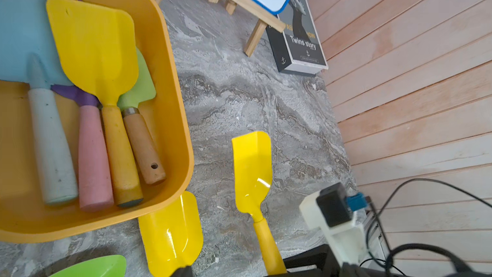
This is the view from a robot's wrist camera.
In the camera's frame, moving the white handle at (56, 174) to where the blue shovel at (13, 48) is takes 1.7 in left, 4.2 in up and 0.2 in forward.
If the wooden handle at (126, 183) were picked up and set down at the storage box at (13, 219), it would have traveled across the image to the left.
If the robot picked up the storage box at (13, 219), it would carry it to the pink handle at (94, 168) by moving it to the right in the frame.
